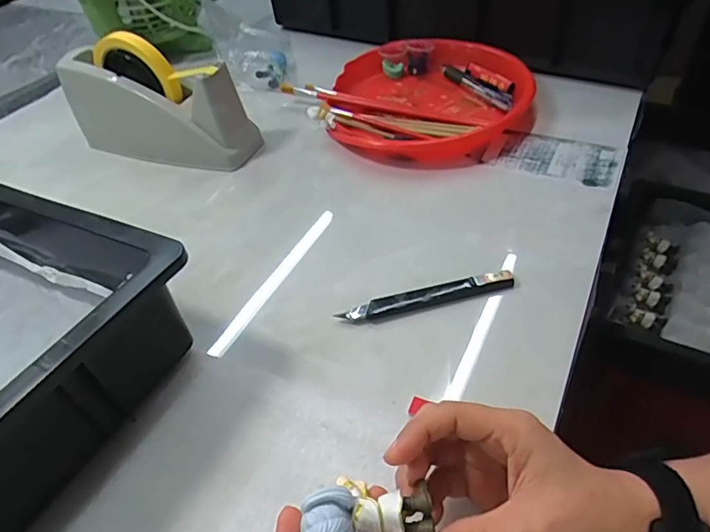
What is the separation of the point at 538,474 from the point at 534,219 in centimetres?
27.4

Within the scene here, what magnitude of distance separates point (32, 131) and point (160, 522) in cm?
59.3

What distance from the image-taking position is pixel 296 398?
14.01 inches

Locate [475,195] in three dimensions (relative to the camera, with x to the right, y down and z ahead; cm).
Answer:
(11.8, -6.9, 49.2)

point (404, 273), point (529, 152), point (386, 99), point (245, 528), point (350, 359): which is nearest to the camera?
point (245, 528)

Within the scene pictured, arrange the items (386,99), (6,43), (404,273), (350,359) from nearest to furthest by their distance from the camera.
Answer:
(350,359)
(404,273)
(386,99)
(6,43)

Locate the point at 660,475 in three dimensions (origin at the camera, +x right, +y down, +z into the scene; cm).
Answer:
(16.6, 11.4, 26.8)

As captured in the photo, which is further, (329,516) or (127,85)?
(127,85)

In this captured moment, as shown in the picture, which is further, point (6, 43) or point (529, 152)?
point (6, 43)

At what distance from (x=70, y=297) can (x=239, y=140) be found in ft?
0.78

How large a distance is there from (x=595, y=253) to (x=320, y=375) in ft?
0.82

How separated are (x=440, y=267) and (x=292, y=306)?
12.9cm

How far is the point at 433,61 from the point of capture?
0.67 metres

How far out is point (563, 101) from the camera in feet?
1.95

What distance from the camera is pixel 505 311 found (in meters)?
0.39

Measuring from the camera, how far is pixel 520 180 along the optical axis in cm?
50.4

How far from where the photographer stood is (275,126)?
2.084ft

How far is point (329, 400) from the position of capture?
1.157 feet

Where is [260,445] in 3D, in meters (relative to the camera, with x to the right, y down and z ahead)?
(-0.060, 0.115, 0.332)

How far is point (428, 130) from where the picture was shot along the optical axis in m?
0.57

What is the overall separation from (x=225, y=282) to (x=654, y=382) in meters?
0.48

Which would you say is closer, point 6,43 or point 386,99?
point 386,99

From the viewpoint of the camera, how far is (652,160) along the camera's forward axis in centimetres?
101.2
